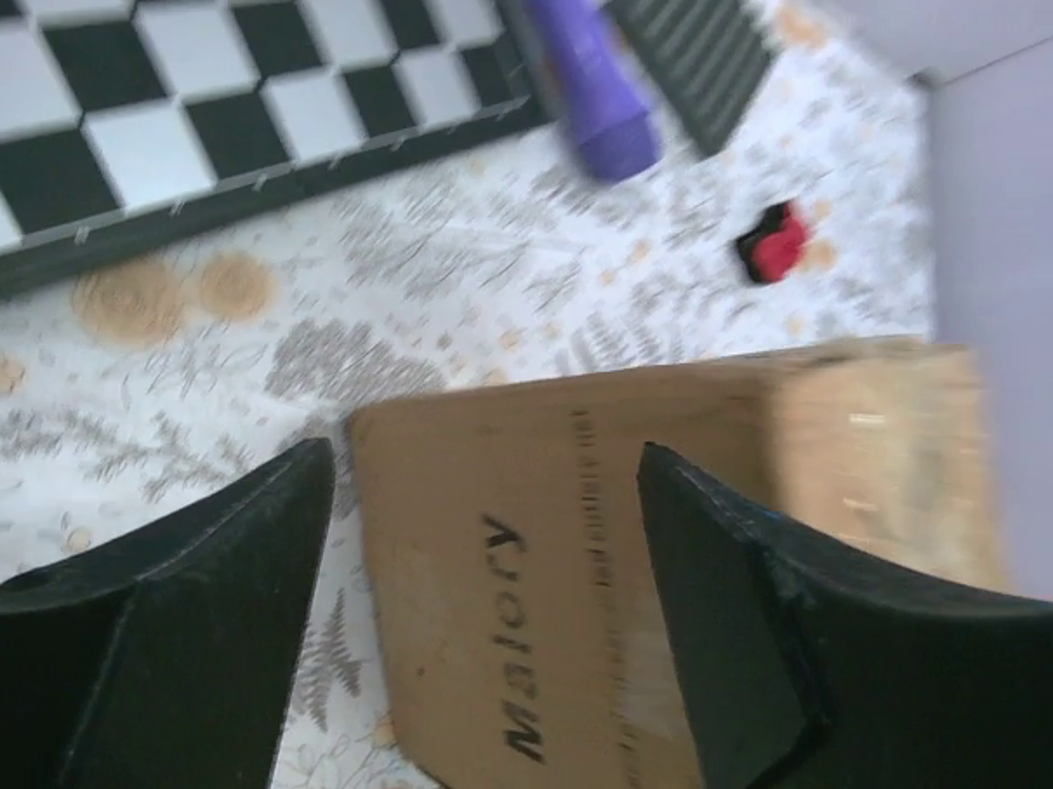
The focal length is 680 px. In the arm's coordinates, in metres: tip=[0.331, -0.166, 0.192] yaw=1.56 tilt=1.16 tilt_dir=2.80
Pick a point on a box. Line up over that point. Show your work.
Box: pixel (530, 675)
Going straight down, the gripper lands at: (242, 474)
Offset right in the image ≈ 0.059 m
Offset up in the image ≈ -0.064 m
Image right, in the arm's axes = (cos(yaw), sin(yaw)) = (cos(1.56), sin(1.56)) = (0.011, 1.000)
Image up, in the arm's axes = (-sin(yaw), cos(yaw)) = (-1.000, 0.011)
Move = offset right × image right + offset up × image up = 0.059 × (0.011, 1.000) + (-0.064) × (-1.000, 0.011) = (0.065, 0.058) m
New position = tip + move = (0.331, -0.166) + (0.065, 0.058) = (0.396, -0.108) m
Length of the move = √(0.065² + 0.058²) = 0.087 m
Lined up before the move (within 0.02 m)? 0.087 ≥ 0.02, so no
